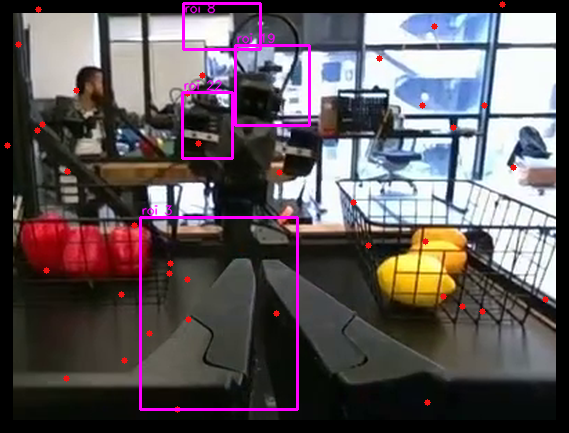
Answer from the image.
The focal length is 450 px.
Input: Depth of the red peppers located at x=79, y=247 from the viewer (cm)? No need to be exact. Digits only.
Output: 63
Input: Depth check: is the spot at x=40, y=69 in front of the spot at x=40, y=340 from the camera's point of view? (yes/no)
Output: No
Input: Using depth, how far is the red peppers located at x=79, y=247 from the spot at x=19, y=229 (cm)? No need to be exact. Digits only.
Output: 14
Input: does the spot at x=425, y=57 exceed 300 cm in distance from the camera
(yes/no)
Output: Yes
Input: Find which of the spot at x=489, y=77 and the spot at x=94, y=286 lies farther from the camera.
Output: spot at x=489, y=77
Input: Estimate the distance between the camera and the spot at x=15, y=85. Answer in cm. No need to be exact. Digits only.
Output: 69
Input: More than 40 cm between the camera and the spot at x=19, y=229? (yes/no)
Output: Yes
